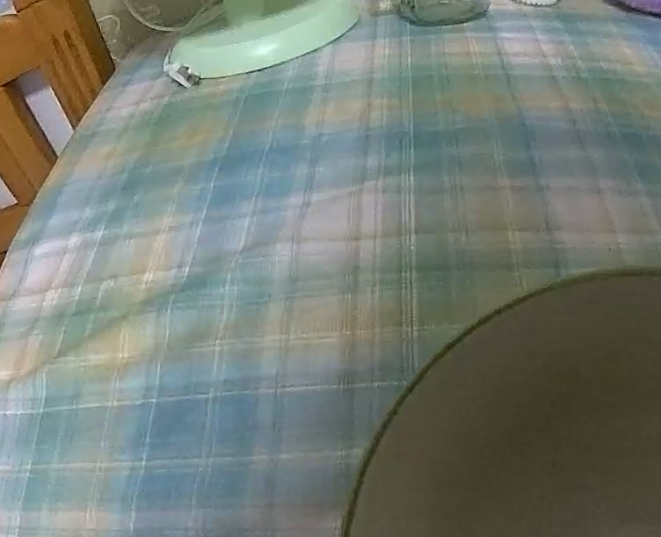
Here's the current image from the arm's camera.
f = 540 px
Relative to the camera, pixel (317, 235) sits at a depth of 27.5 cm.
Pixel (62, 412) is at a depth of 23.9 cm.
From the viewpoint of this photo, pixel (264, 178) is 31.6 cm away.
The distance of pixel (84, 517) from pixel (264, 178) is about 20.3 cm.
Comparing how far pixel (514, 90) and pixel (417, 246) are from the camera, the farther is pixel (514, 90).
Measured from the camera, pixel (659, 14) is 41.9 cm away.
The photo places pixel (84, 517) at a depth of 20.1 cm.
